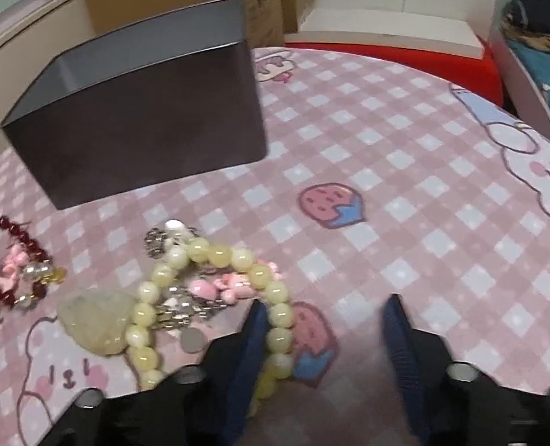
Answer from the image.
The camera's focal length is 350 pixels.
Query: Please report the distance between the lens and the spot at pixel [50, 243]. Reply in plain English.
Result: I'd say 0.173 m.
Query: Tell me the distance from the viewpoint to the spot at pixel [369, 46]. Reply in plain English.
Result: I'd say 1.012 m.
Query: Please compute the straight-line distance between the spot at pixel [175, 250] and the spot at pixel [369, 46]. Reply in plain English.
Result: I'd say 1.115 m.
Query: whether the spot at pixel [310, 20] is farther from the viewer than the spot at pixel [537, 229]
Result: yes
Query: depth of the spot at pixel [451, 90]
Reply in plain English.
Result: It's about 0.208 m away.
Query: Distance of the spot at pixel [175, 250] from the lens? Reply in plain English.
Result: The camera is 0.136 m from the spot at pixel [175, 250].
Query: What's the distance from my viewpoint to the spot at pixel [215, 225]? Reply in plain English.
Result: Around 0.162 m.
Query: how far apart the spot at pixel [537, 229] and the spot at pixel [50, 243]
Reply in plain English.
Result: About 0.262 m, straight-line.
